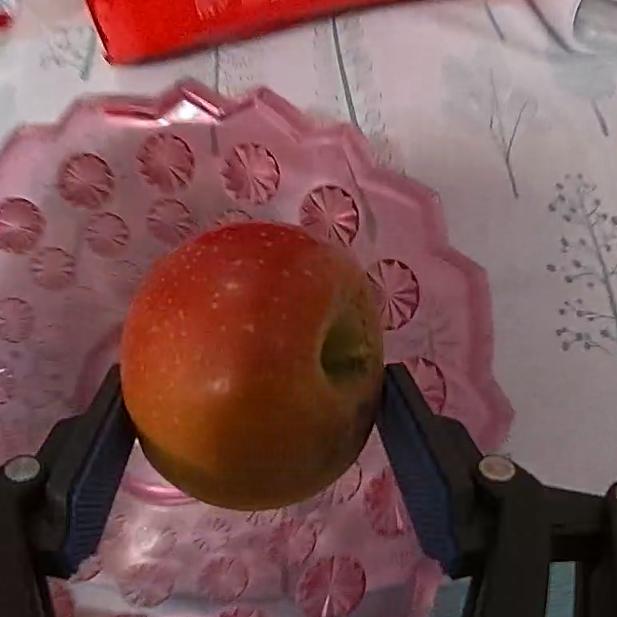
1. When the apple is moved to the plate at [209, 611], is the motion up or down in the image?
down
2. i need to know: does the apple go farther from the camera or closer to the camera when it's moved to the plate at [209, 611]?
farther
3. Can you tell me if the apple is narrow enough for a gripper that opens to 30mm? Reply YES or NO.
NO
